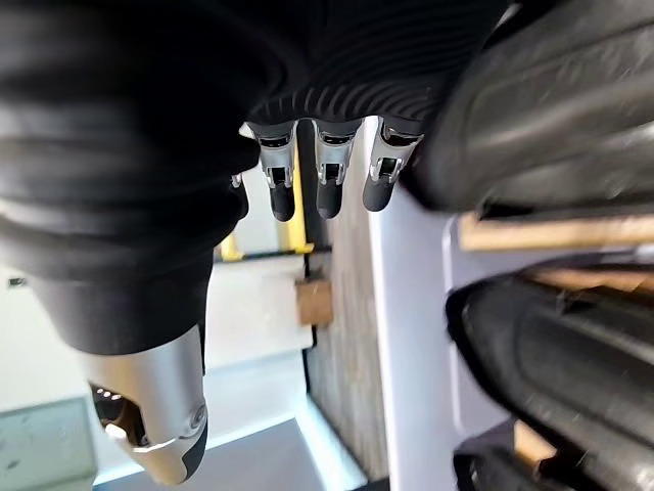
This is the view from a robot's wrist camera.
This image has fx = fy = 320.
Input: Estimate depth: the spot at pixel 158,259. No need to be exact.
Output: I'd say 6 cm.
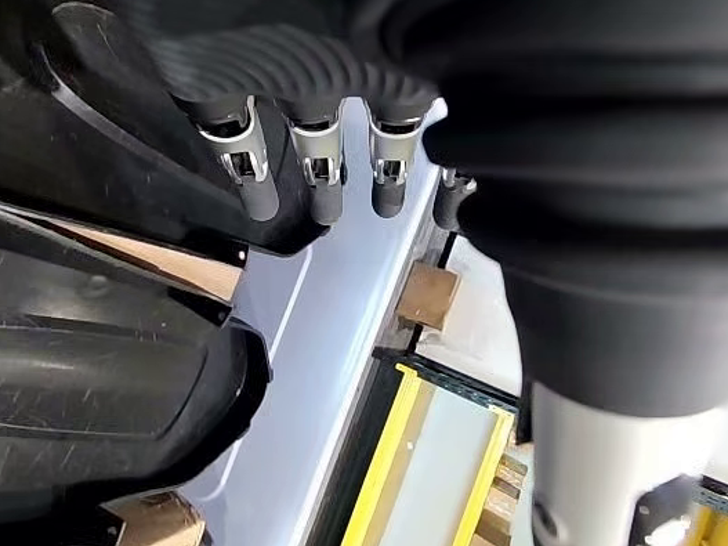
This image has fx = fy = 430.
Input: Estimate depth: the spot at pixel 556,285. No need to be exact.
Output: I'd say 6 cm.
